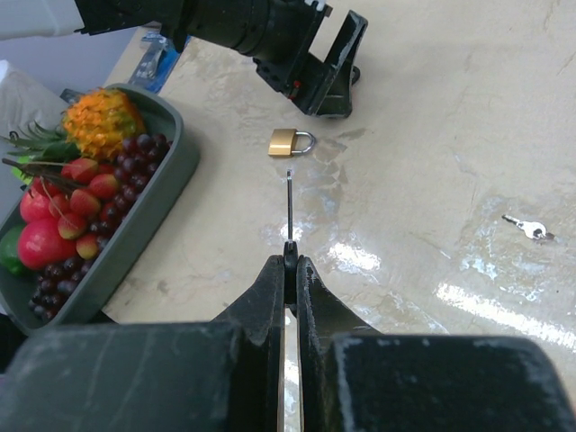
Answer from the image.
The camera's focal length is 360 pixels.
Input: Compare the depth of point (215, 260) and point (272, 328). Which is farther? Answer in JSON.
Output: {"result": "point (215, 260)"}
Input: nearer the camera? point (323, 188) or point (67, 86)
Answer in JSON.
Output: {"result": "point (323, 188)"}
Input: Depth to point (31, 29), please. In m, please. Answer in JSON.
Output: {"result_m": 0.226}
